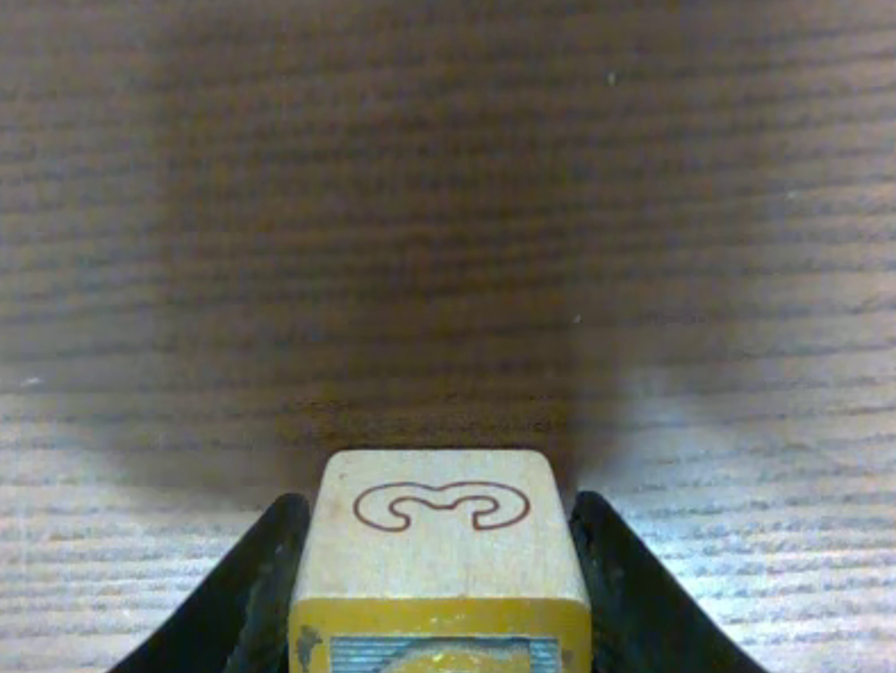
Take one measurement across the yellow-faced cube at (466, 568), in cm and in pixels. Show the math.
Actual size: about 2.8 cm
Endpoints: (301, 568), (578, 568)
Size in pixels = 578 - 301 = 277 px
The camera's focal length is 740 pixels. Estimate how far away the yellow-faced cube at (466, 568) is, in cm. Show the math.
Depth = focal length * actual size / size in pixels = 740 * 2.8 / 277 = 7.5 cm
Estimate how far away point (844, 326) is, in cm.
9.6
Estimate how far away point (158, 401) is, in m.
0.099
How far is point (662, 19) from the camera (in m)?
0.087
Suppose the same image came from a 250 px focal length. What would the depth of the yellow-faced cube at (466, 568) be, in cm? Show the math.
Depth = focal length * actual size / size in pixels = 250 * 2.8 / 277 = 2.5 cm
